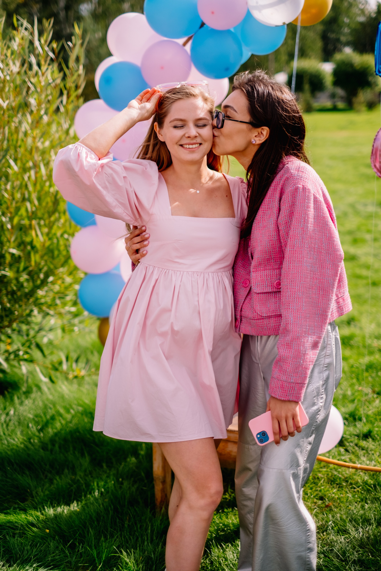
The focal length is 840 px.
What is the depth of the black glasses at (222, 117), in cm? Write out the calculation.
Edge pixels: (214, 110), (261, 126)
Physical size ≈ 13.4 cm
Size in the image = √((261 − 214)² + (126 − 110)²) = 50 px
Distance = focal length × physical size ÷ size in the image = 840 × 13.4 ÷ 50 = 225.1 cm
